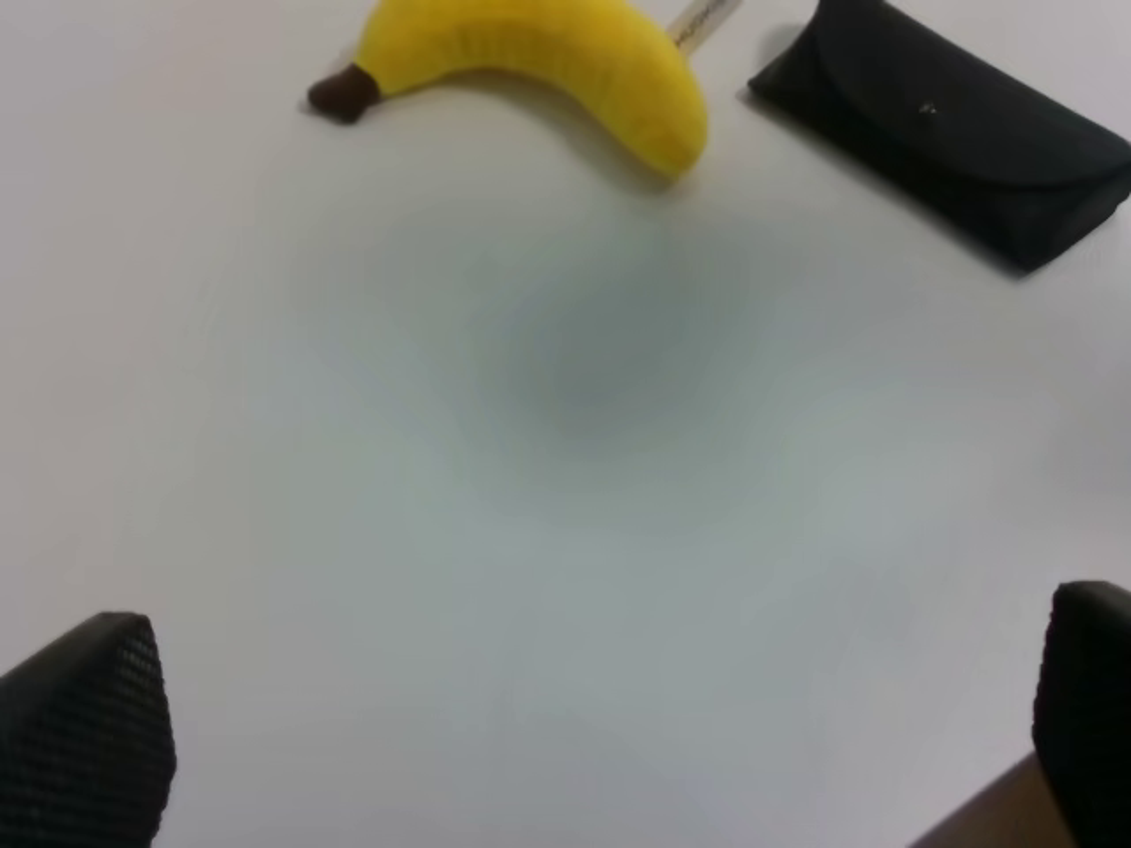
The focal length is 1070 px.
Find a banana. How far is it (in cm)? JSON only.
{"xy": [598, 52], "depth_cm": 48.3}
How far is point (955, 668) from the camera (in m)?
0.382
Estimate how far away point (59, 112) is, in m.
0.502
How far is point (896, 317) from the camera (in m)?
0.467
